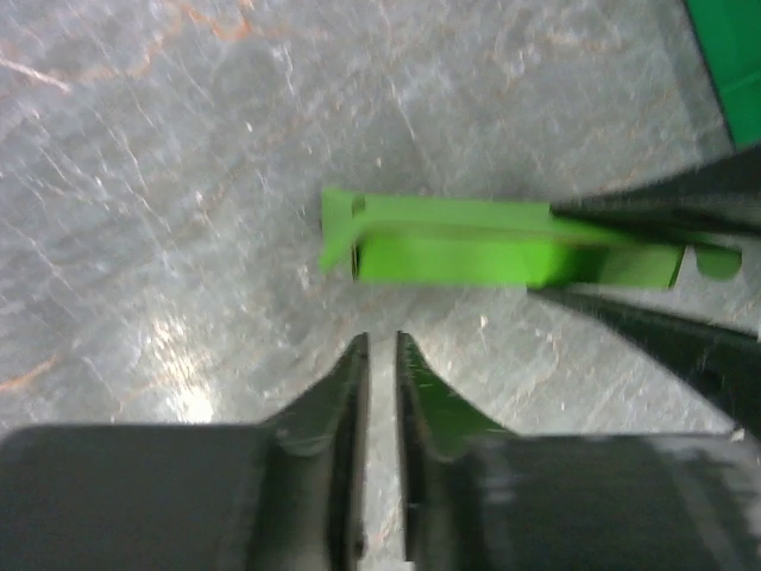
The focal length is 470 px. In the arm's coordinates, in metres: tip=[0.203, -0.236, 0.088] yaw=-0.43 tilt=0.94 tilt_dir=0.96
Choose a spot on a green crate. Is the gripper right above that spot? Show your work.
Green crate: at (728, 24)
Where the gripper would land: (343, 335)
Error right in the picture ≈ 0.209 m
Error up in the picture ≈ 0.170 m
Picture right, in the arm's axes = (cos(yaw), sin(yaw)) = (cos(-0.43), sin(-0.43)) = (0.909, -0.417)
Picture up, in the arm's axes = (-sin(yaw), cos(yaw)) = (0.417, 0.909)
Move = error right × picture right + error up × picture up = 0.209 × (0.909, -0.417) + 0.170 × (0.417, 0.909) = (0.261, 0.067) m
Goal = tip + move = (0.203, -0.236) + (0.261, 0.067) = (0.464, -0.169) m
Distance to move = √(0.261² + 0.067²) = 0.269 m
Lined up (within 0.02 m)? 0.269 ≥ 0.02, so no
